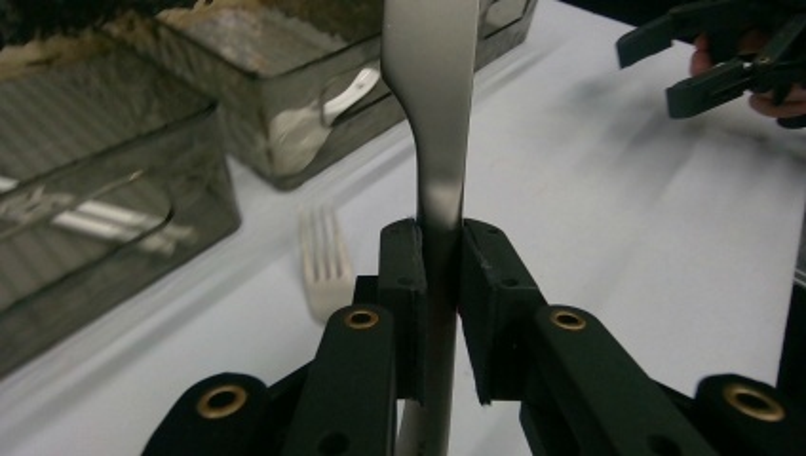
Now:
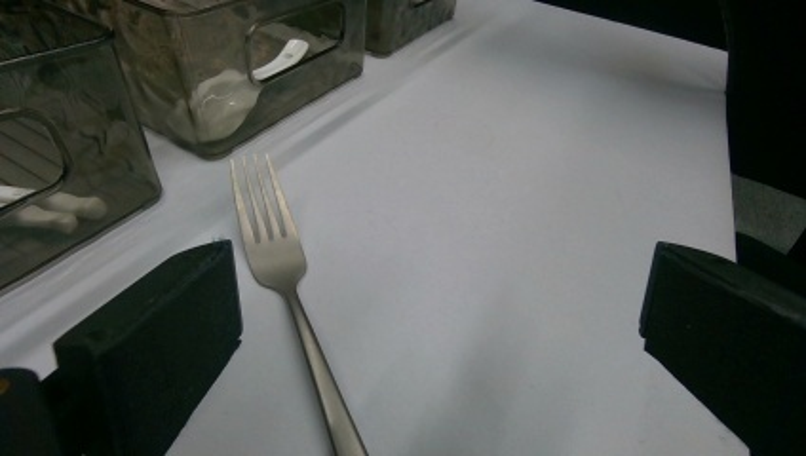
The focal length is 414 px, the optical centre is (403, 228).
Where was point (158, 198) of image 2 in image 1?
[237, 228]
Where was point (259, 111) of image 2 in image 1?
[328, 147]
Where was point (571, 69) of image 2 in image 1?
[640, 107]
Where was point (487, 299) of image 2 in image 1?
hidden
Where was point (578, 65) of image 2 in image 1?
[650, 102]
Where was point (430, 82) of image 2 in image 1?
[491, 117]
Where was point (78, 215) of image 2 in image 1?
[178, 242]
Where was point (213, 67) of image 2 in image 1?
[292, 117]
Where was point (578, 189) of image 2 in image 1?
[624, 247]
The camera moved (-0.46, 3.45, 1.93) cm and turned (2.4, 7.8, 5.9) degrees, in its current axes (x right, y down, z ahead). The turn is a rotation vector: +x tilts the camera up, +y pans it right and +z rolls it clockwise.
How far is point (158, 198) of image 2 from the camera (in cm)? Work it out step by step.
Match in image 1: (237, 228)
Lens distortion: small
Corrected for the turn = (237, 228) rotated by (-2.4, -7.8, -5.9) degrees = (169, 267)
Disparity in y = 267 − 198 = 69 px
Pixels from centre = 267 − 228 = 39 px
Depth = (focal length × move down − pixels from centre × move ahead) ÷ disparity = (414 × 3.45 − 39 × 1.93) ÷ 69 = (1428.3 − 75.27) ÷ 69 = 1353.03 ÷ 69 = 19.6 cm
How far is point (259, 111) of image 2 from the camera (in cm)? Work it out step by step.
Match in image 1: (328, 147)
Lens distortion: small
Corrected for the turn = (328, 147) rotated by (-2.4, -7.8, -5.9) degrees = (261, 174)
Disparity in y = 174 − 111 = 63 px
Pixels from centre = 174 − 228 = -54 px
Depth = (focal length × move down − pixels from centre × move ahead) ÷ disparity = (414 × 3.45 − (-54) × 1.93) ÷ 63 = (1428.3 − (-104.22)) ÷ 63 = 1532.52 ÷ 63 = 24.3 cm
